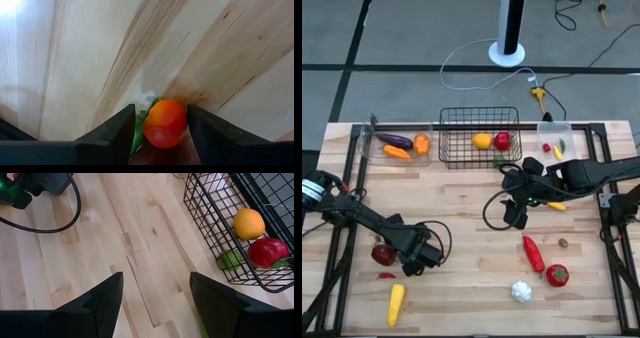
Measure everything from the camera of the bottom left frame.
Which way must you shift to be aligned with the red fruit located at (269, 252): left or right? Right
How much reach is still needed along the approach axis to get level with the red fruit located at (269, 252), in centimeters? 18.7 cm
